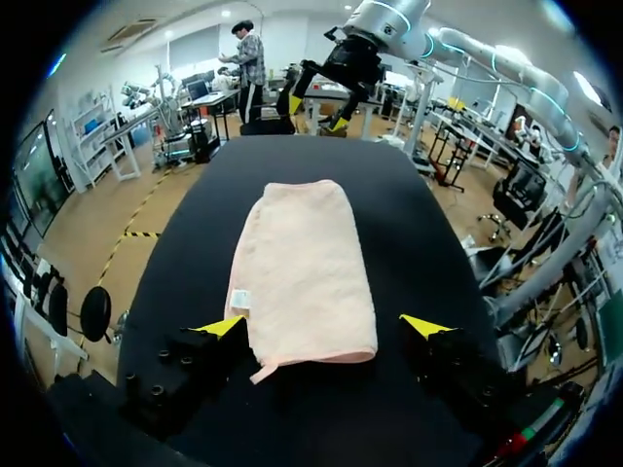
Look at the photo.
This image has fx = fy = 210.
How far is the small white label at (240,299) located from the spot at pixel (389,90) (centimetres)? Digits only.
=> 381.8
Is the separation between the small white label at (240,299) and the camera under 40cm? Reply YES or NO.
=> YES.
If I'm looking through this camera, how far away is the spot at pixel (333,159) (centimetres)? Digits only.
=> 58.8
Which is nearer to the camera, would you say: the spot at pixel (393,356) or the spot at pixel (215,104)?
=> spot at pixel (393,356)
